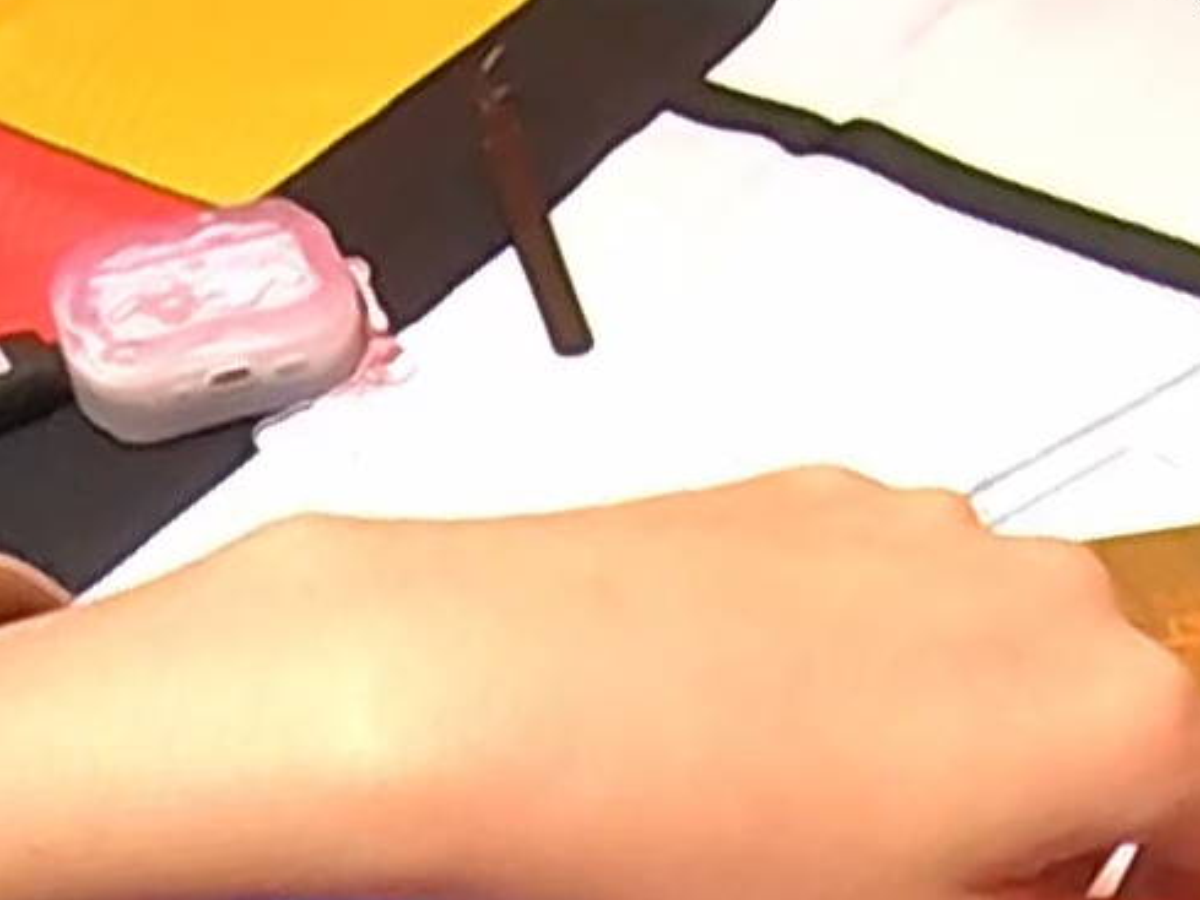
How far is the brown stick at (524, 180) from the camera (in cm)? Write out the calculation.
Opposite edges: (481, 57), (575, 358)
Actual size ≈ 8.0 cm
Apparent size = √((575 − 481)² + (358 − 57)²) = 315 px
Focal length ≈ 1900 px
Depth = focal length × actual size ÷ apparent size = 1900 × 8.0 ÷ 315 = 48.3 cm
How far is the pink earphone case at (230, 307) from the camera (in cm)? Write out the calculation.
Opposite edges: (59, 353), (367, 276)
Actual size ≈ 7.2 cm
Apparent size = √((367 − 59)² + (353 − 276)²) = 317 px
Depth = focal length × actual size ÷ apparent size = 1900 × 7.2 ÷ 317 = 43.2 cm
